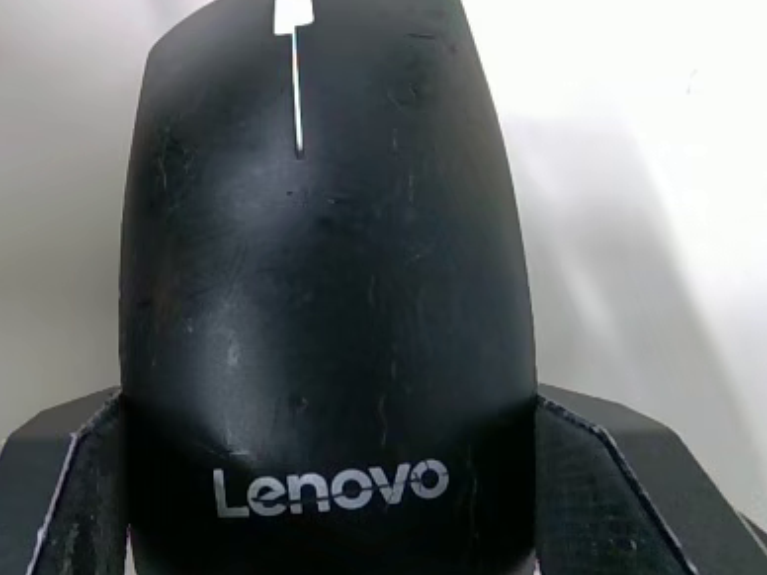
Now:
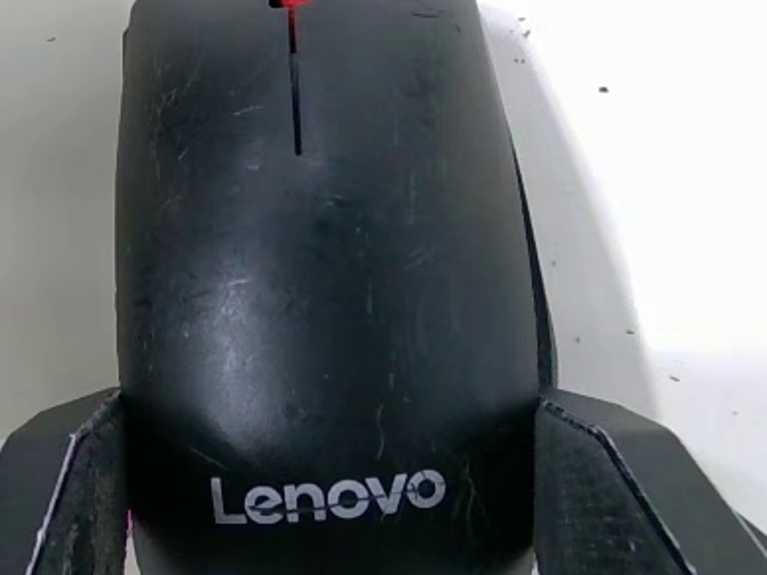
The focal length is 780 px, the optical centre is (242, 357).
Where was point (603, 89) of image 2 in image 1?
hidden
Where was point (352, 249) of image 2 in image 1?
moved
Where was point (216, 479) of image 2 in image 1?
moved
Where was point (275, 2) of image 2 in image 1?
moved
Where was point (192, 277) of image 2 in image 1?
moved
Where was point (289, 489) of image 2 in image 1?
moved
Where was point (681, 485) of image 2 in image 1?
on the gripper
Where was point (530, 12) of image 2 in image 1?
hidden
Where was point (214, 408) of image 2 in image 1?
moved
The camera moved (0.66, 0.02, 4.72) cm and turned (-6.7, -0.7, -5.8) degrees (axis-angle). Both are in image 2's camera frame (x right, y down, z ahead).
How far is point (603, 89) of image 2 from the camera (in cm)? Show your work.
Match in image 1: hidden, so can't triangulate
Depth ≈ 13.0 cm
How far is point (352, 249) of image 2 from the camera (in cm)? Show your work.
Match in image 1: it moved, so can't triangulate
Depth ≈ 9.0 cm
